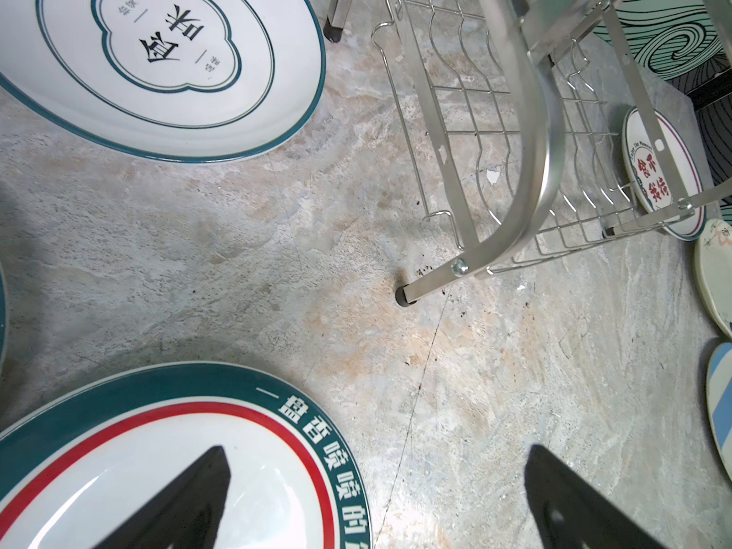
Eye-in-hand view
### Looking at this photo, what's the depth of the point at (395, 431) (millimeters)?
about 220 mm

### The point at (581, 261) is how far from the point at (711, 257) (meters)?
about 0.319 m

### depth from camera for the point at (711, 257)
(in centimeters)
about 46.5 cm

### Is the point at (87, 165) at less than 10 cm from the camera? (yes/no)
no

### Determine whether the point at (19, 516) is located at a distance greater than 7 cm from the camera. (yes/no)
yes

